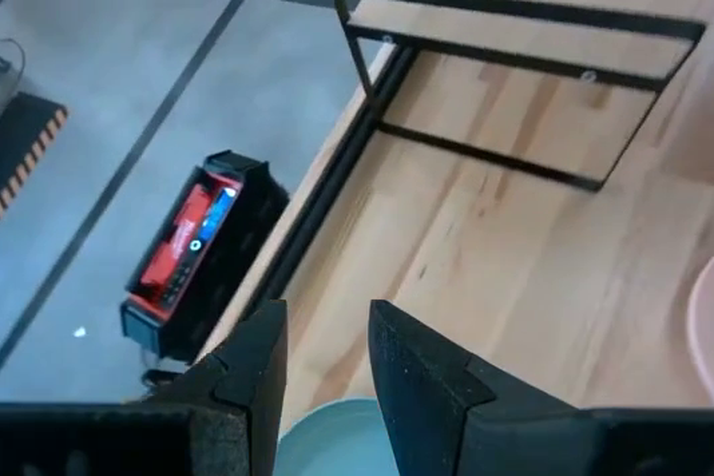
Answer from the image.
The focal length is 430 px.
Moving the round hot pink matte plate located at <699, 346> away from the photo's centre by pulling: which side is the puller on, right or left?
Right.

In a left-to-right scan of the image, is the round hot pink matte plate located at <699, 346> met before or after the midpoint?
After.

